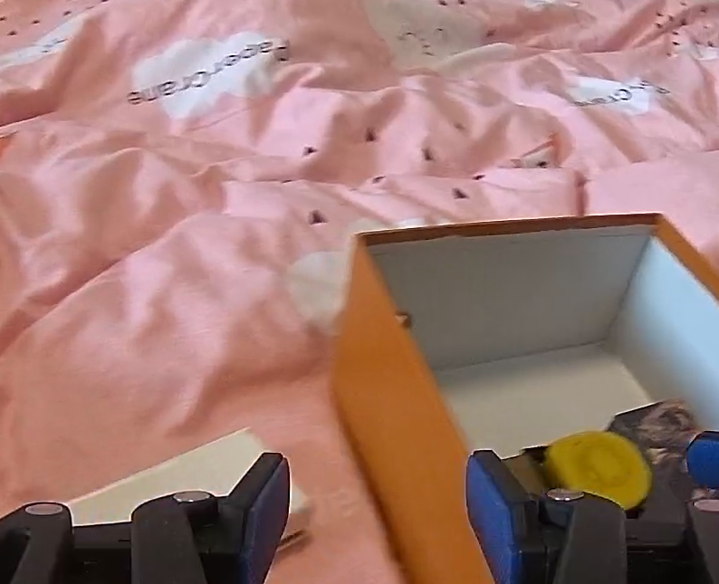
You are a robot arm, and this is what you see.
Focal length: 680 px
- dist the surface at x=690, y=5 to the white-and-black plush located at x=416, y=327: Not visible.
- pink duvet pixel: x=110, y=210
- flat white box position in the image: x=186, y=467
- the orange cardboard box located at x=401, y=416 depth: 29.8 cm.
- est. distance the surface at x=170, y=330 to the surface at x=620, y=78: 76.8 cm.
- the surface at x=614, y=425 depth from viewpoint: 38.8 cm.
